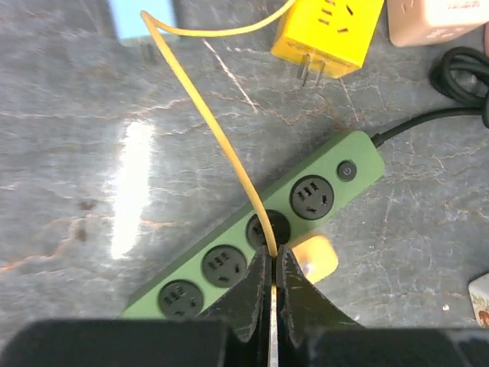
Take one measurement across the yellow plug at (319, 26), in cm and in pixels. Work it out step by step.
Physical span: about 6.0 cm
Opposite edges: (285, 15), (370, 43)
Span in pixels = sqrt((370 - 285)^2 + (43 - 15)^2) = 89 px
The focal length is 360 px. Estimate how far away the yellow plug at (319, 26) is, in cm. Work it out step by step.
Depth = focal length * physical span / span in pixels = 360 * 6.0 / 89 = 24.3 cm
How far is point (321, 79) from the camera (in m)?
0.303
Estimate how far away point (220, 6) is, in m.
0.277
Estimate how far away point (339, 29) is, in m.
0.239
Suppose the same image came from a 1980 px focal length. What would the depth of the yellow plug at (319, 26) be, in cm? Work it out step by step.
Depth = focal length * physical span / span in pixels = 1980 * 6.0 / 89 = 133.5 cm
